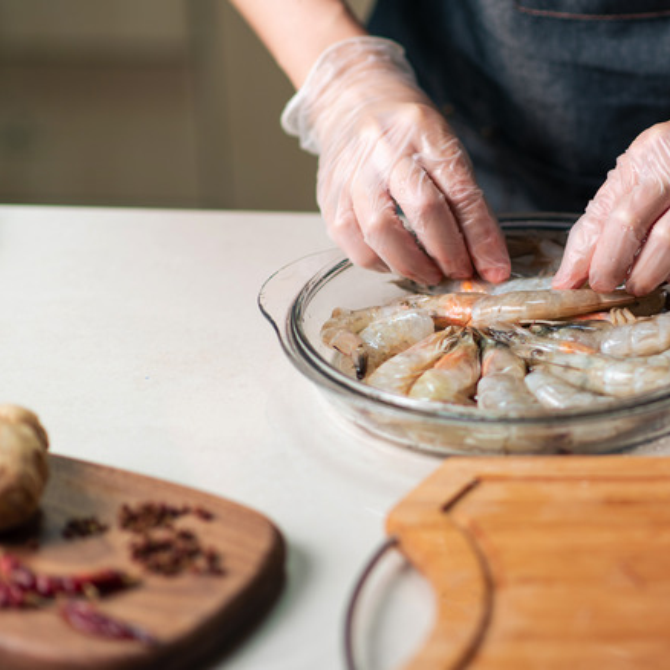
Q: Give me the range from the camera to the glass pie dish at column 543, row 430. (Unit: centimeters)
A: around 72.8 cm
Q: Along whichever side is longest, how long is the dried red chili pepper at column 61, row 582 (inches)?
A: around 2.2 in
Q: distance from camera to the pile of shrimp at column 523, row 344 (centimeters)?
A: around 81.7 cm
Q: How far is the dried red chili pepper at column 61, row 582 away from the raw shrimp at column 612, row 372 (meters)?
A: around 0.290 m
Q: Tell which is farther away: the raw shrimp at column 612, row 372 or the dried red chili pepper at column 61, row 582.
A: the raw shrimp
